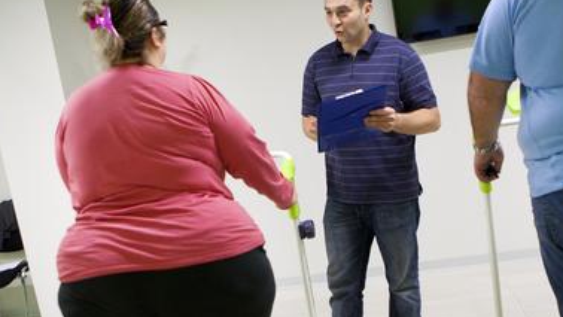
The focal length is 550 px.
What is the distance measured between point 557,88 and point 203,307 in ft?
3.04

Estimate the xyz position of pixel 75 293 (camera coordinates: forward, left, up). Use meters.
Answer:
(1.31, 0.48, -0.31)

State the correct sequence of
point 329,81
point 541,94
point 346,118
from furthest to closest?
point 329,81, point 346,118, point 541,94

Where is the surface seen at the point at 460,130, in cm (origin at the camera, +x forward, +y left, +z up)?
(332, -110, 17)

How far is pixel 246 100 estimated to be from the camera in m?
3.53

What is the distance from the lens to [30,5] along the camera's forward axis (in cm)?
321

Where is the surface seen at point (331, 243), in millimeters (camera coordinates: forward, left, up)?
(2250, -205, -345)

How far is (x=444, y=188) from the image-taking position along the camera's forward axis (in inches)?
134

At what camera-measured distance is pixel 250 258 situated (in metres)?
1.38

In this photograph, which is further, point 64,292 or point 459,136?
point 459,136

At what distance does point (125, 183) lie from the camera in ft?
4.23

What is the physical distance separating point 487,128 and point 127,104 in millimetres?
887

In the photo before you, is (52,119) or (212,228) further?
(52,119)

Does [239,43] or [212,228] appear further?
[239,43]

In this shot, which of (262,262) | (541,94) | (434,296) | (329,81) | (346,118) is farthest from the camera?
(434,296)

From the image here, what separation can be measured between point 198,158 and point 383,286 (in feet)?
7.72

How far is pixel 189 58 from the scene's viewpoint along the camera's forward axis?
3.55 meters

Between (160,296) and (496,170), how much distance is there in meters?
0.99

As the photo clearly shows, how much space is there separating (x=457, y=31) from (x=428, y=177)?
90 centimetres

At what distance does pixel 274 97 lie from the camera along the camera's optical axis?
3.49 m

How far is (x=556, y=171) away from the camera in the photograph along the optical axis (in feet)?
3.79

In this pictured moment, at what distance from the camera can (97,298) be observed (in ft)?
4.25

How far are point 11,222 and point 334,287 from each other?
2.62 meters
